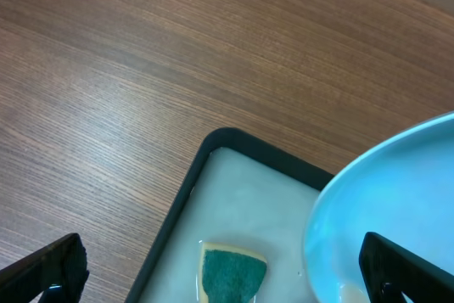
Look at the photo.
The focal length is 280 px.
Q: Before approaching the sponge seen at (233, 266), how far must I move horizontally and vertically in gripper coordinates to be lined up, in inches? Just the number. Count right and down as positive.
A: [0.4, 4.4]
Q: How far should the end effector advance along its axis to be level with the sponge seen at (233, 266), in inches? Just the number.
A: 3.5
